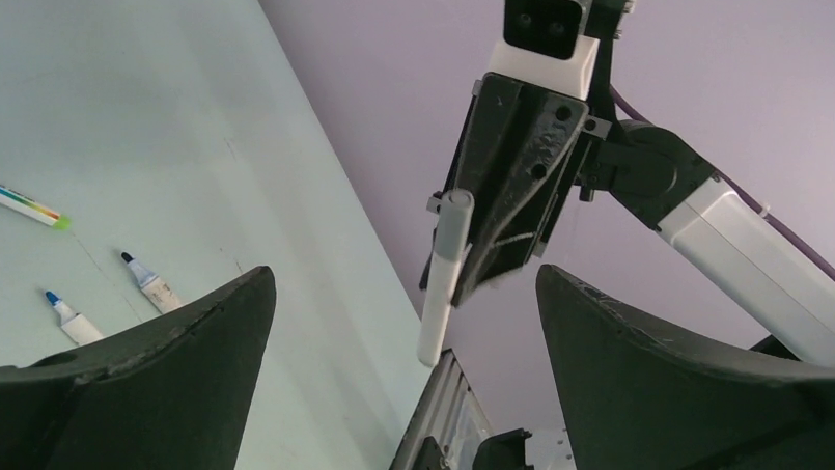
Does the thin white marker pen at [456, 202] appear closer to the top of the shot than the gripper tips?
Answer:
Yes.
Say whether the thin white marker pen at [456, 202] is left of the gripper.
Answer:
no
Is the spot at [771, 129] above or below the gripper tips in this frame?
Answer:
In the frame, the spot at [771, 129] is above the gripper tips.
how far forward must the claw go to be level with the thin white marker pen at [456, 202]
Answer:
It's 3.7 centimeters.
